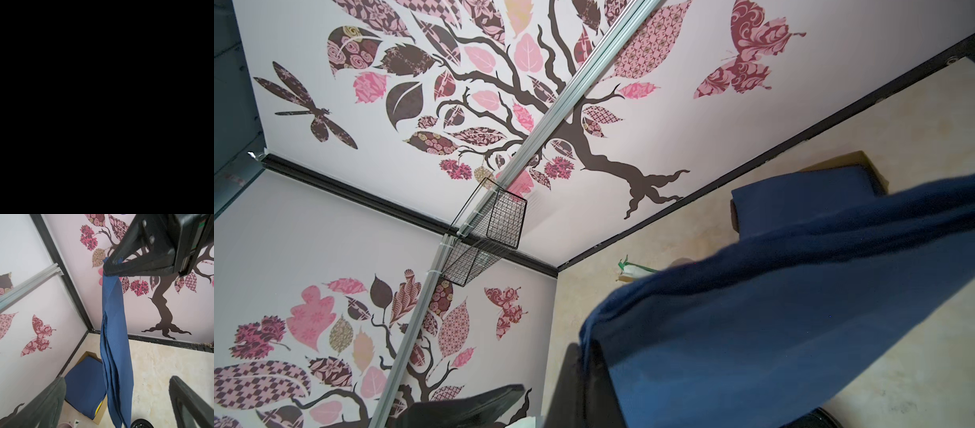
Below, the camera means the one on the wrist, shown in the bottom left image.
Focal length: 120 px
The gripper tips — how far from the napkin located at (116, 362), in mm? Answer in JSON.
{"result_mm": 53}
